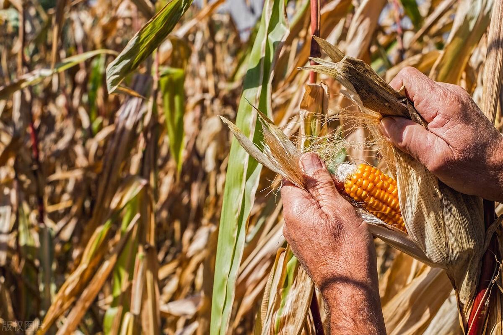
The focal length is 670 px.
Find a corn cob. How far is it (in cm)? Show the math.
Location: (373, 191)
Edge pixels: (342, 164), (406, 230)
Apparent span = sqrt((406 - 342)^2 + (230 - 164)^2) = 92 px
Real span: about 8.9 cm
Distance from the camera = focal length * real span / apparent span = 670 * 8.9 / 92 = 64.8 cm
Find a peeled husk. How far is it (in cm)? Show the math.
Location: (417, 186)
Edge pixels: (307, 68), (478, 279)
Apparent span = sqrt((478 - 307)^2 + (279 - 68)^2) = 272 px
Real span: about 25.3 cm
Distance from the camera = focal length * real span / apparent span = 670 * 25.3 / 272 = 62.3 cm
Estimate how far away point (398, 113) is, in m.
0.605
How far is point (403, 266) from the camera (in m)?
0.923
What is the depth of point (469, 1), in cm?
82.3
